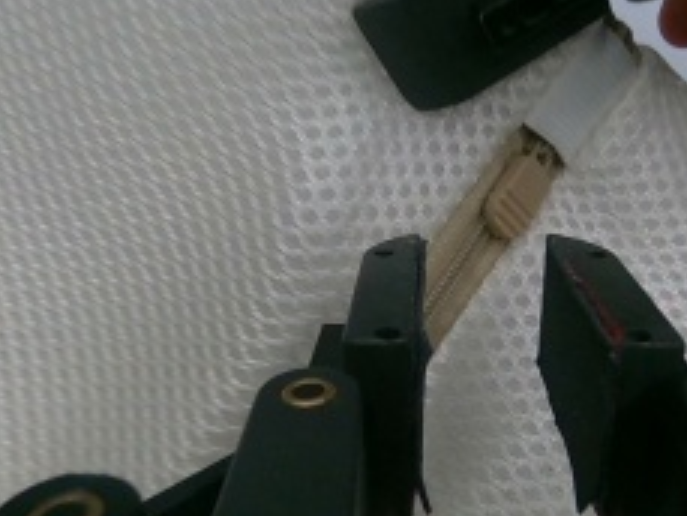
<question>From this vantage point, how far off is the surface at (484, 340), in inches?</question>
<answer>5.8 in</answer>
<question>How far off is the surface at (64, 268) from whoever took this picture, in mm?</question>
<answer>168 mm</answer>
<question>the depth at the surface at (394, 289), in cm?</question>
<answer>9.0 cm</answer>
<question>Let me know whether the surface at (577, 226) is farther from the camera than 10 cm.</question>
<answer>yep</answer>
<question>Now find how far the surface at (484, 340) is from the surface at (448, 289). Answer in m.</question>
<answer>0.014 m</answer>
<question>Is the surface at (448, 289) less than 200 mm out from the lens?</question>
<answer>yep</answer>
